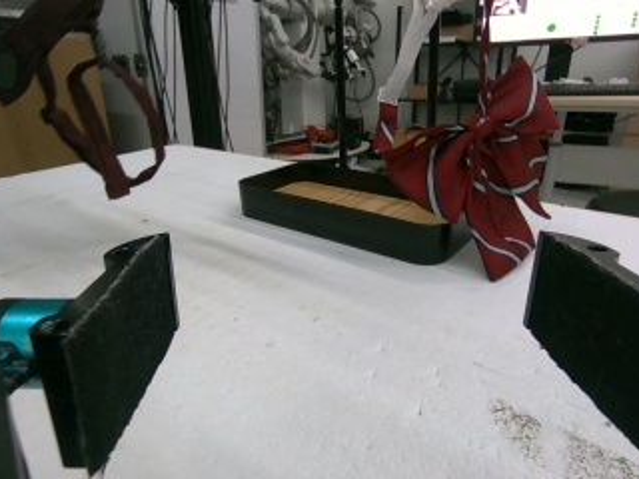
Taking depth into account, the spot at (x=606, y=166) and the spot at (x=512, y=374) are 178.9cm apart.
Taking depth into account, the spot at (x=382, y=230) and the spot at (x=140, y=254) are 24.0cm apart.
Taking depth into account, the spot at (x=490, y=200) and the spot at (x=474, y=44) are 302.8cm apart.
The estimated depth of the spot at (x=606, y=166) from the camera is 165.1cm.
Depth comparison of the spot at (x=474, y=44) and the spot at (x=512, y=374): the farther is the spot at (x=474, y=44).
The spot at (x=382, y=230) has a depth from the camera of 30.5cm.
